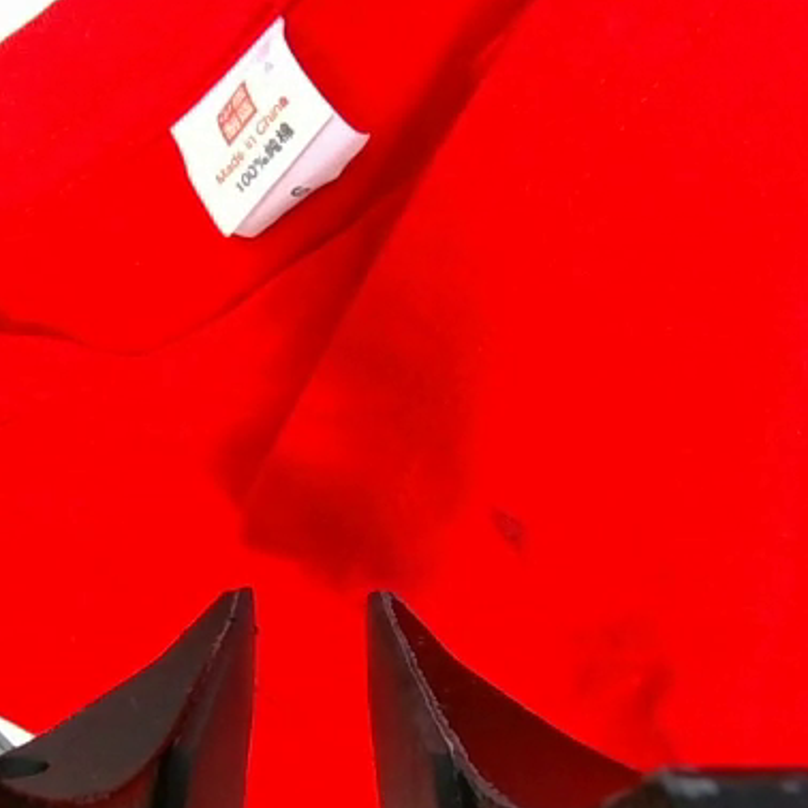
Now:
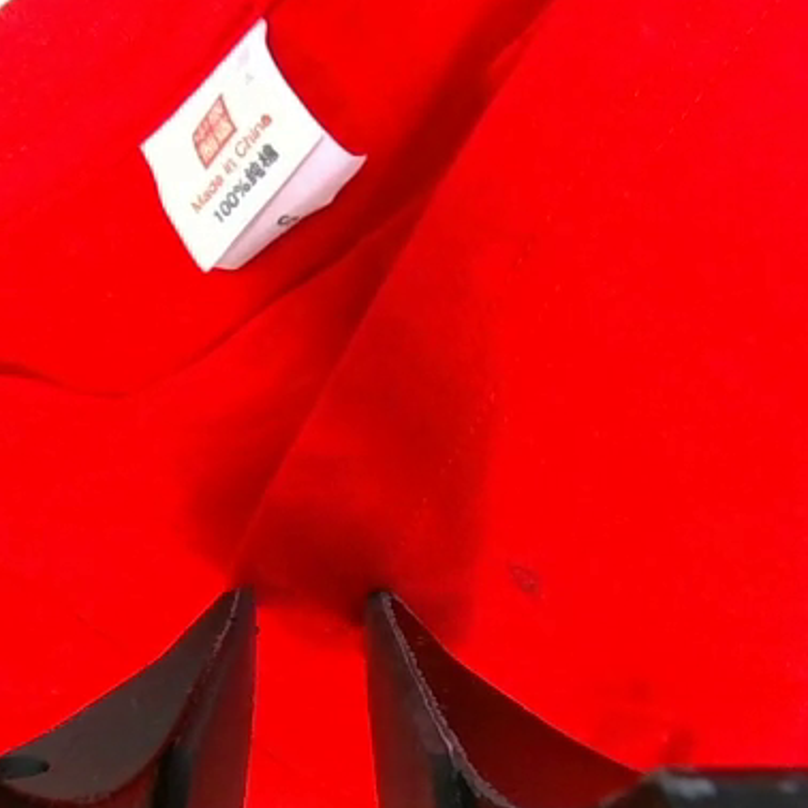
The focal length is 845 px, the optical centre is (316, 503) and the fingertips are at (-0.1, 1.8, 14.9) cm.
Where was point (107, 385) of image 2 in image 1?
[132, 347]
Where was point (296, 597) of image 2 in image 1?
[299, 546]
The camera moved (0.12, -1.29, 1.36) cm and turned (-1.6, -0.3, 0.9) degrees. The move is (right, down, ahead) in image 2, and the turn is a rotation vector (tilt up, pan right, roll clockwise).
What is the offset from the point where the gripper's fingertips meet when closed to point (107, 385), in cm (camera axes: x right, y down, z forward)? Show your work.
Same point in image 1: (132, 347)
Lens distortion: small
With the camera's turn undone = (132, 347) rotated by (1.6, 0.3, -0.9) degrees = (133, 326)
Shift in y = 326 - 385 = -59 px
Pixels from centre = 326 - 503 = -177 px
Depth = (focal length * move down - pixels from centre * move ahead) / shift = (845 * (-1.29) - (-177) * 1.36) / (-59) = (-1090.05 - (-240.72)) / (-59) = -849.33 / (-59) = 14.4 cm
Right of the camera = (x - centre x) * depth / focal length = (107 - 316) * 14.4 / 845 = -3.6 cm
Down from the camera = (y - centre y) * depth / focal length = (385 - 503) * 14.4 / 845 = -2.0 cm
Offset = (right, down, depth) - fingertips = (-3.6, -2.0, 14.4) - (-0.1, 1.8, 14.9) = (-3.5, -3.8, -0.5) cm
Would the fingertips close on that exact spot? no
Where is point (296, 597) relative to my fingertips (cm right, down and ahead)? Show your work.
Same point in image 1: (299, 546)
Lens distortion: small
With the camera's turn undone = (299, 546) rotated by (1.6, 0.3, -0.9) degrees = (304, 523)
Shift in y = 523 - 597 = -74 px
Pixels from centre = 523 - 503 = 20 px
Depth = (focal length * move down - pixels from centre * move ahead) / shift = (845 * (-1.29) - 20 * 1.36) / (-74) = (-1090.05 - 27.2) / (-74) = -1117.25 / (-74) = 15.1 cm
Right of the camera = (x - centre x) * depth / focal length = (296 - 316) * 15.1 / 845 = -0.4 cm
Down from the camera = (y - centre y) * depth / focal length = (597 - 503) * 15.1 / 845 = 1.7 cm
Offset = (right, down, depth) - fingertips = (-0.4, 1.7, 15.1) - (-0.1, 1.8, 14.9) = (-0.3, -0.1, 0.2) cm
Would the fingertips close on that exact spot? yes
